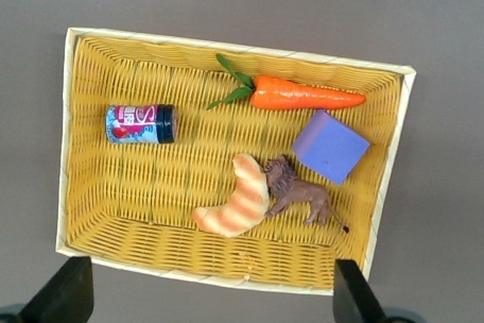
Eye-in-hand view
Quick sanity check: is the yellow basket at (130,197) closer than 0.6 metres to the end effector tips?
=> Yep
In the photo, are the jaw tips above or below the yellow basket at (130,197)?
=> Below
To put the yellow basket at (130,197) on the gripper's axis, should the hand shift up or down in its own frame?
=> Down
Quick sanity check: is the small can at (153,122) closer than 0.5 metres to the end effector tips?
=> Yep
